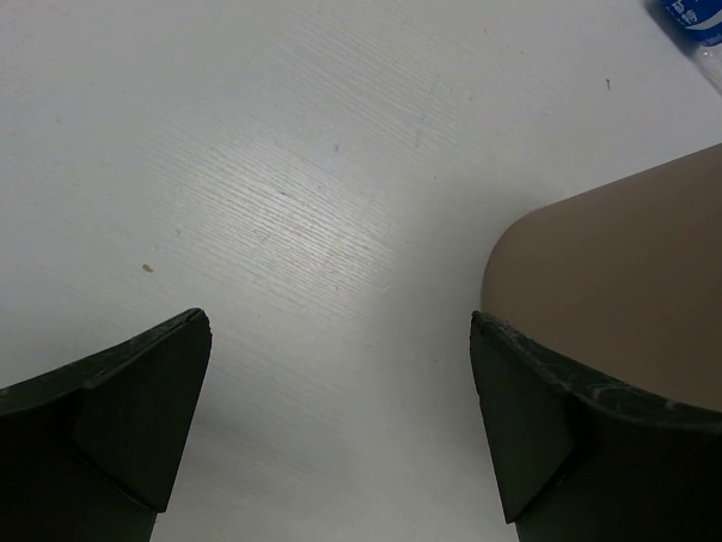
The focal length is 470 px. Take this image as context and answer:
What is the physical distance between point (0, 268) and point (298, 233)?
0.593 ft

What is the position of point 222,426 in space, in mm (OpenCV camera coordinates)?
(-91, 102, 306)

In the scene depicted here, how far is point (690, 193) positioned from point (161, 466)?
0.765 ft

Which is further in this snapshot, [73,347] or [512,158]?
[512,158]

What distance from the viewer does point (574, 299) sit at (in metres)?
0.262

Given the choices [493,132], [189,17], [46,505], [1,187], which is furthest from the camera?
[493,132]

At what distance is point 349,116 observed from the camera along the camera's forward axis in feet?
1.118

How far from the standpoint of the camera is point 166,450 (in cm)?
11.6

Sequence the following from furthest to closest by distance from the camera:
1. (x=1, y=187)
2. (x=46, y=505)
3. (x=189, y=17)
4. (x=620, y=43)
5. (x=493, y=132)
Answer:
1. (x=620, y=43)
2. (x=493, y=132)
3. (x=189, y=17)
4. (x=1, y=187)
5. (x=46, y=505)

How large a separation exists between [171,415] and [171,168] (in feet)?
0.742

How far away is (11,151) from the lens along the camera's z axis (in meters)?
0.278

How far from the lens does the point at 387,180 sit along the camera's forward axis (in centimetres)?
34.7

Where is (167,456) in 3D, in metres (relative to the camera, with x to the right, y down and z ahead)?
(-0.049, 0.047, 0.118)

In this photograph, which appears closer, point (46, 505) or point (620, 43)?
point (46, 505)

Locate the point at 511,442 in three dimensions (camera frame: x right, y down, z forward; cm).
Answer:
(3.5, 4.0, 11.1)

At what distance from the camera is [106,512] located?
8.9 centimetres

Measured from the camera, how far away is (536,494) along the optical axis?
3.76 inches

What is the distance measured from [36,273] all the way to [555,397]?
30.3 centimetres

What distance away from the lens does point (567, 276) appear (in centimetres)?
27.0

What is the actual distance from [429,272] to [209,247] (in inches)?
6.25

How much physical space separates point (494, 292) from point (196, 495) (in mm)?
246

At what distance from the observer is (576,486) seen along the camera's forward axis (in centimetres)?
8.0

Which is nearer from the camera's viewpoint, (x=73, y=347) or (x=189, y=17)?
(x=73, y=347)
